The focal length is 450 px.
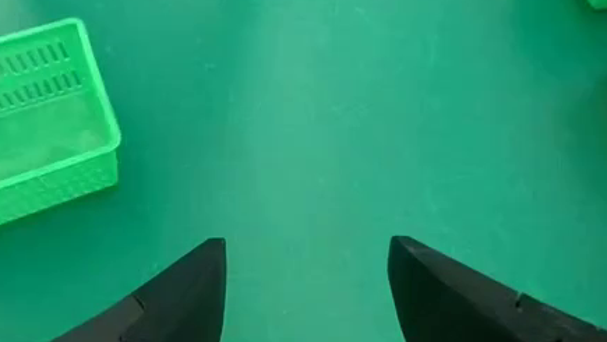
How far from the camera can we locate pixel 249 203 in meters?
0.289

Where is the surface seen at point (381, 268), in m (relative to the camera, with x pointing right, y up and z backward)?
(0.046, -0.058, -0.274)

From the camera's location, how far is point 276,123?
32.1 cm

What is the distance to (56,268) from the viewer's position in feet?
0.846

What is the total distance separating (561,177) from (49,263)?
0.333 m

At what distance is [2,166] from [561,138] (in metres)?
0.387

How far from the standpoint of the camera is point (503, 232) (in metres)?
0.292

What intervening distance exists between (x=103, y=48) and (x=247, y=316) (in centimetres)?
23.9

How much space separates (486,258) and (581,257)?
0.190 ft

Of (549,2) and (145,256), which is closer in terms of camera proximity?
(145,256)

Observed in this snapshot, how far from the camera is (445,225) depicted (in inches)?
11.45

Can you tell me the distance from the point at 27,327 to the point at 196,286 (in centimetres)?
22.6

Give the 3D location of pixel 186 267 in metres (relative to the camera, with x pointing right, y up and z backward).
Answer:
(-0.022, -0.018, -0.084)

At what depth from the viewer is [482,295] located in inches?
3.00

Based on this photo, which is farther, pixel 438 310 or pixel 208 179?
pixel 208 179

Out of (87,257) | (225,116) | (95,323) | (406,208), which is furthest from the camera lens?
(225,116)

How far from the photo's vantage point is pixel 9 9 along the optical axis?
362 mm

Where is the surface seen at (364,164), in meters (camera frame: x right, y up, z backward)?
(0.040, 0.005, -0.310)

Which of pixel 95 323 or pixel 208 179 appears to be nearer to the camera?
pixel 95 323

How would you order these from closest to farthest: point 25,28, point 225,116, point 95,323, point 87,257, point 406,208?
point 95,323 < point 87,257 < point 406,208 < point 225,116 < point 25,28

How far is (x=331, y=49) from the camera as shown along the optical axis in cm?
36.0

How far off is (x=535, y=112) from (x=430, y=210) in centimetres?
11.8

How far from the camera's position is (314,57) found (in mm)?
354
